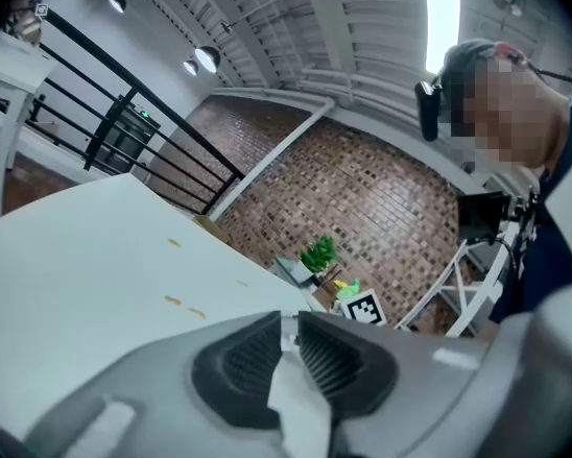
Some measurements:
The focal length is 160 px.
Compute the depth of pixel (292, 217) in camera coordinates. Tell me briefly.

About 158cm from the camera.

depth of pixel (379, 110)
Tell me briefly.

Approximately 162cm.

quick q: pixel (210, 268) under 70cm from the cam? True or false?

True

Please tell me the depth of pixel (382, 105) as seen from the camera. Tell me briefly.

Looks like 128cm.

